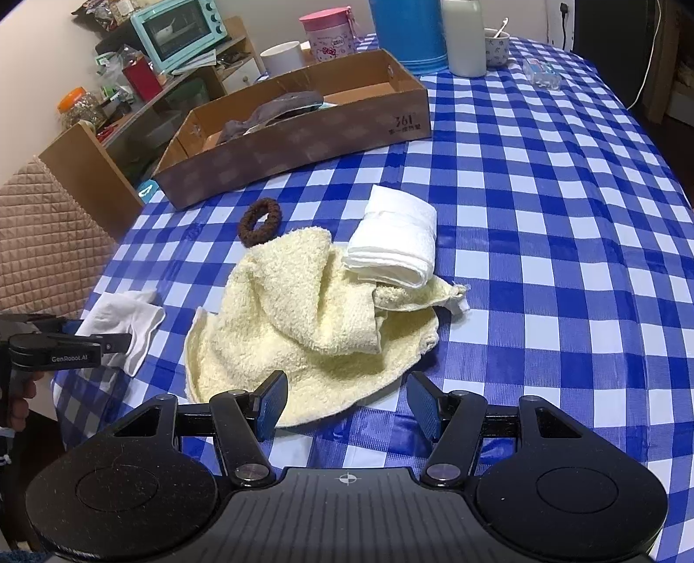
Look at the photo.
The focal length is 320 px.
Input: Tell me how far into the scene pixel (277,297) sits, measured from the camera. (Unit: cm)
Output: 20.8
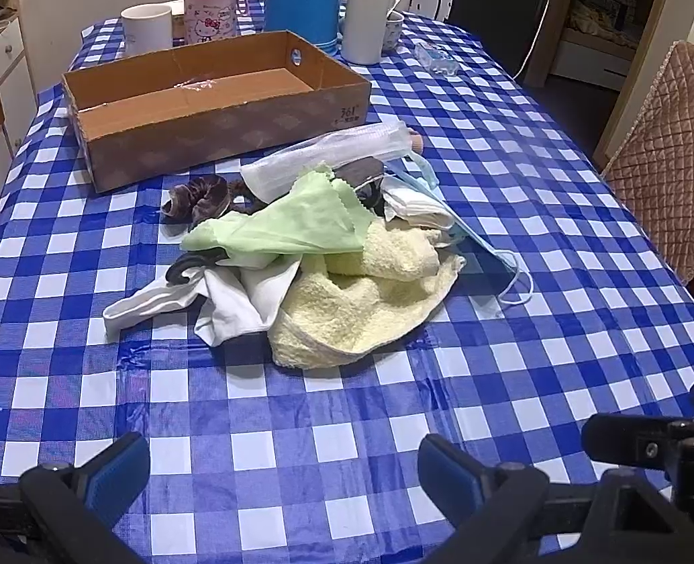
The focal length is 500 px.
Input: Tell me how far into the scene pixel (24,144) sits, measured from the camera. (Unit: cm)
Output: 54.8
